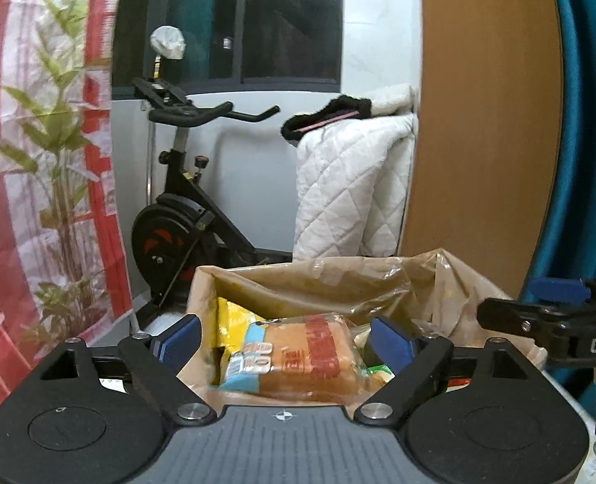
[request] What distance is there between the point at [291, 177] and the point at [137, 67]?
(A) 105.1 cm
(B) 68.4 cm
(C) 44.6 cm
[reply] (A)
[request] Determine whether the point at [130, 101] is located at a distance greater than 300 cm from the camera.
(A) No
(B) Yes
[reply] (A)
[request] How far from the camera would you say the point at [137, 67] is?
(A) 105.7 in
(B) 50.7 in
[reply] (B)
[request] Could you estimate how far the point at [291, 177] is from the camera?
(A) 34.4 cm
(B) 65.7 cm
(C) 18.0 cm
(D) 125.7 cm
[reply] (D)
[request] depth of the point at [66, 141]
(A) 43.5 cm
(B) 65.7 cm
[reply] (B)
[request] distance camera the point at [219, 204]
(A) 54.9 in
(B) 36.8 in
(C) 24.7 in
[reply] (A)
